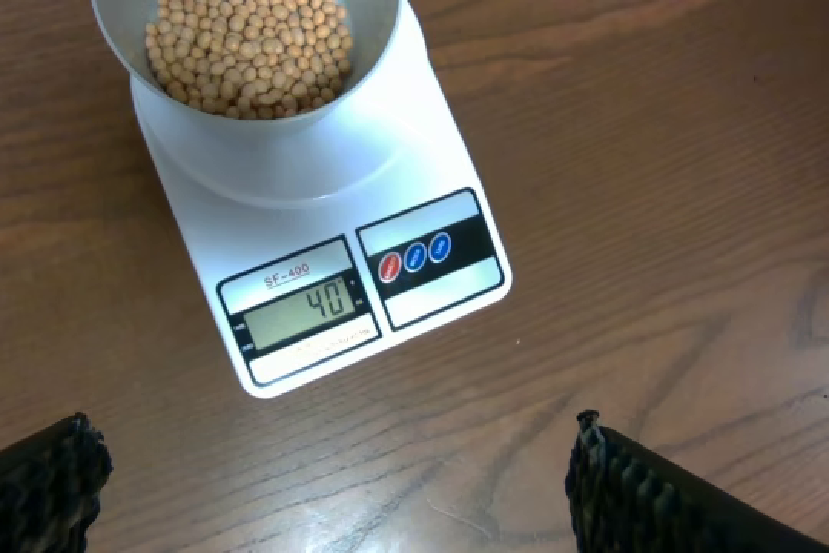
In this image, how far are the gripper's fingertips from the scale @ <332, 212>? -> around 0.167 meters
